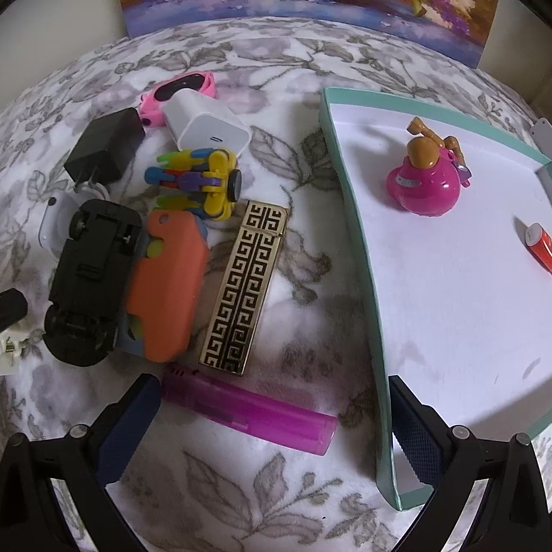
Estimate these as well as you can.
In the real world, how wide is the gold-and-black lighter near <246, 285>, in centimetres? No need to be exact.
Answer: 2 cm
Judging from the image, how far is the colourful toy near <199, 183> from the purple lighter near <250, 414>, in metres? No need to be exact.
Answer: 0.10 m
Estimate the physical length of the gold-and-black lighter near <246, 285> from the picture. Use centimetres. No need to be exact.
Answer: 8 cm
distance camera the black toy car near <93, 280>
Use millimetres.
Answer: 93 mm
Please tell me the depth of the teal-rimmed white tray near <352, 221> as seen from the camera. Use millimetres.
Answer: 114 mm
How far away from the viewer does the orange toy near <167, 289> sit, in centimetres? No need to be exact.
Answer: 10 cm
